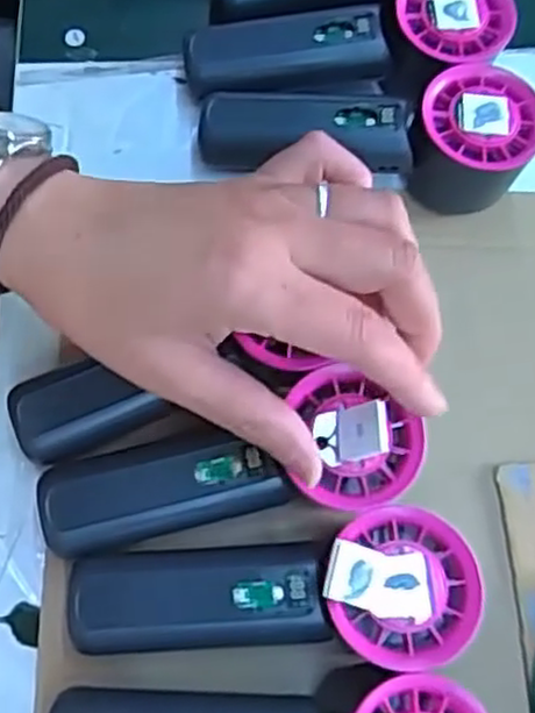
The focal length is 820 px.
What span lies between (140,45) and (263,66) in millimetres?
77

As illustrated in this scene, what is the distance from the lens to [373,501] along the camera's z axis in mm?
328

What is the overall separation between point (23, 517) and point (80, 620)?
0.195 feet

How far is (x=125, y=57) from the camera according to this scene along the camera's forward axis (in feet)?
1.386

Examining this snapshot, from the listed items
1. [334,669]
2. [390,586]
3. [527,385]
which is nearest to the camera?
[390,586]

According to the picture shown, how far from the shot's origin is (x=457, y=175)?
40.1cm

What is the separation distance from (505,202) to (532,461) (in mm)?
129

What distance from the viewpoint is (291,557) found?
0.339 meters

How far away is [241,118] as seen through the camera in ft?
1.274

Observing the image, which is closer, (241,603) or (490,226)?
(241,603)

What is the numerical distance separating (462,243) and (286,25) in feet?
0.460

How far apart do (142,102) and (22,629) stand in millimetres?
263

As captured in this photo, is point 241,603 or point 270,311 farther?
point 241,603

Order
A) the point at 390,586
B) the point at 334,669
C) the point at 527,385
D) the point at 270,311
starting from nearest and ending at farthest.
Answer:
the point at 270,311, the point at 390,586, the point at 334,669, the point at 527,385

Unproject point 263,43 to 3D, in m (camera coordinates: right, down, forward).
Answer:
(-0.002, -0.155, 0.392)

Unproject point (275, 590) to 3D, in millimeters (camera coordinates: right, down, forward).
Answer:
(2, 90, 332)

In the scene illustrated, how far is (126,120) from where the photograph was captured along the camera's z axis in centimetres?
42.2

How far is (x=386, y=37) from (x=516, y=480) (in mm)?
217

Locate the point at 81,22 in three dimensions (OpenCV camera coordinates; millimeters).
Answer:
(-102, -183, 426)

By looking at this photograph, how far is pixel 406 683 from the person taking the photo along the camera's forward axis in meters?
0.313

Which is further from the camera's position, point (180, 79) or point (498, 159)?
point (180, 79)

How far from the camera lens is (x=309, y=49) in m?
0.393

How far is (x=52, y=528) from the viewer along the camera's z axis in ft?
1.084
